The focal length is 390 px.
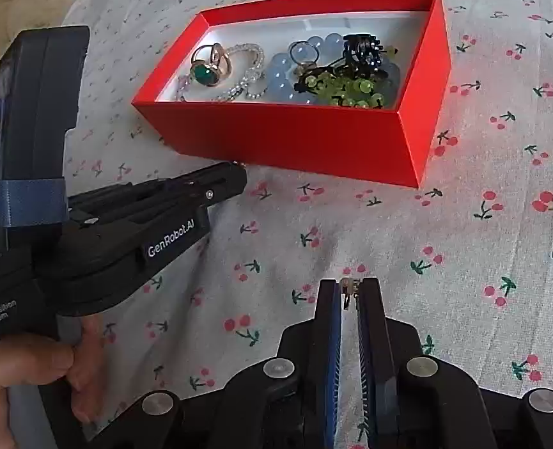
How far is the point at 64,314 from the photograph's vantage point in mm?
126

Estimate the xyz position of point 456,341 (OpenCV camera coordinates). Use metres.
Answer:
(0.067, 0.046, 0.135)

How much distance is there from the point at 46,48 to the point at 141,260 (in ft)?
0.273

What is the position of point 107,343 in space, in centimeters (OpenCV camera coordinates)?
(-10.2, 7.0, 21.2)

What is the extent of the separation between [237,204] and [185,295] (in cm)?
5.8

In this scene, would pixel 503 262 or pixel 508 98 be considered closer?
pixel 503 262

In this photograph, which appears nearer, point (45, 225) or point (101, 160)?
point (45, 225)

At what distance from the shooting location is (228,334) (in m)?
0.184

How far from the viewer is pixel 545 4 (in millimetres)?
199

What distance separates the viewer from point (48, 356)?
13.2 cm

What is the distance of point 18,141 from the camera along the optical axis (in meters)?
0.110

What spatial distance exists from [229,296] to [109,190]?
3.81 inches

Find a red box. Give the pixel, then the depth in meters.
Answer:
[323, 141], 0.181 meters

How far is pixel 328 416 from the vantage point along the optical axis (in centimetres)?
7.1

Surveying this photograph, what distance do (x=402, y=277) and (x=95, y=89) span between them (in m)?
0.401

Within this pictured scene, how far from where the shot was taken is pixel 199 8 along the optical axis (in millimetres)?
392

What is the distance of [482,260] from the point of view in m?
0.144

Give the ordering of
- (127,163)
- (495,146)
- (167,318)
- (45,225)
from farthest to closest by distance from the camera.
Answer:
(127,163) > (167,318) > (495,146) > (45,225)
